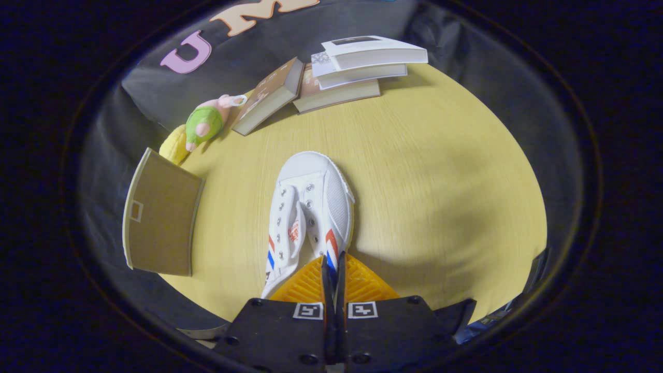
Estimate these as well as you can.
(1) What distance is the point at <315, 79> from the camera at? Use centimeters.
Solution: 28.5
(2) Report the depth value at the yellow wooden table at pixel <440, 171>. Use centimeters.
Solution: 17.9
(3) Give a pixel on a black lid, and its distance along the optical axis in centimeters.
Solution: not in frame
(4) Work out how far the point at <272, 127> is from the point at <227, 141>. Use centimeters.
Solution: 15.3
(5) is the camera less than 20 cm away from the white canvas shoe
(yes/no)
Solution: yes
